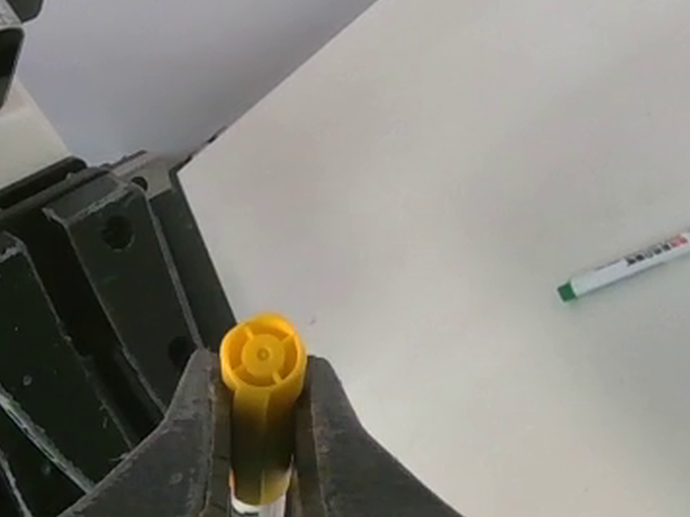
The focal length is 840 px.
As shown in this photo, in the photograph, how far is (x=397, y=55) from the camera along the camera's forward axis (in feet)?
2.03

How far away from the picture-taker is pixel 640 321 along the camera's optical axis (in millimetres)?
425

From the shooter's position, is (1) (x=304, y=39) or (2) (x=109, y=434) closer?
(2) (x=109, y=434)

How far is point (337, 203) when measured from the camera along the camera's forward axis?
580 millimetres

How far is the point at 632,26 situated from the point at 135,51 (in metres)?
0.40

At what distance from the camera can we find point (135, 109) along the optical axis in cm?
74.6

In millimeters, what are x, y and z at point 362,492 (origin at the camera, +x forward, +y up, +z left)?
(87, -24, -2)

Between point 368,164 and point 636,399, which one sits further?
point 368,164

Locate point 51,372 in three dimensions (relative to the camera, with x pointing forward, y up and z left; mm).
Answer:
(181, -25, 66)

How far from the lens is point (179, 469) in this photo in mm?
92

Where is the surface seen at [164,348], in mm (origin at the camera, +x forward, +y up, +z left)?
(198, -22, 44)

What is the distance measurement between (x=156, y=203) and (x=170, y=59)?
1.825 ft

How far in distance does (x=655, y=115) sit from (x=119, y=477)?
17.65 inches

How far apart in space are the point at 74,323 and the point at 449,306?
321 mm

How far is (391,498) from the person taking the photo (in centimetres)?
8.5

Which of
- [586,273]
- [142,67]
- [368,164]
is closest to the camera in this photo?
[586,273]

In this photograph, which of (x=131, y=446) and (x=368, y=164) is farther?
(x=368, y=164)

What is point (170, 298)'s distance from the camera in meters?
0.20

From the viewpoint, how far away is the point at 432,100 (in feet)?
1.90

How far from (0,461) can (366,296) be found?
353mm

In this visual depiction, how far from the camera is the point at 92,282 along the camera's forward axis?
19.0 centimetres

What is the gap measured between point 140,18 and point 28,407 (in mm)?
575

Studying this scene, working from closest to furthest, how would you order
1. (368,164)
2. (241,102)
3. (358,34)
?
(368,164) < (358,34) < (241,102)
